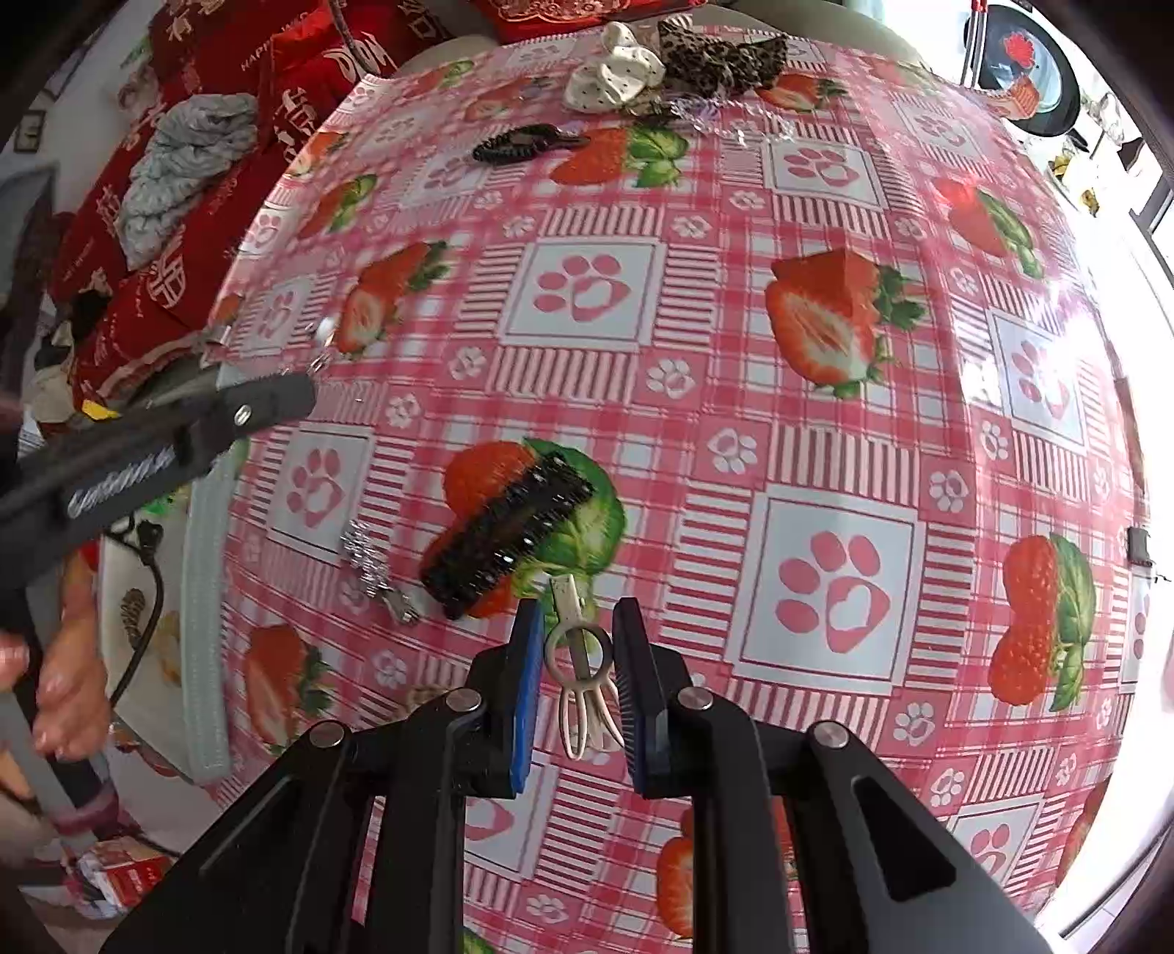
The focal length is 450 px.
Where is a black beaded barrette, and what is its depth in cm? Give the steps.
Location: (519, 518)
Endpoints: (435, 599), (572, 468)
Apparent size = √((572 − 435)² + (599 − 468)²) = 190 px
Real size ≈ 7.8 cm
Depth = focal length × real size / apparent size = 450 × 7.8 / 190 = 18.5 cm
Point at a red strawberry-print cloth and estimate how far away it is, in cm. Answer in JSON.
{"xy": [821, 544], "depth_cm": 15.1}
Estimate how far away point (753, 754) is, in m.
0.061
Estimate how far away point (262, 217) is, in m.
0.325
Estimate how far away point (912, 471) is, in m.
0.146
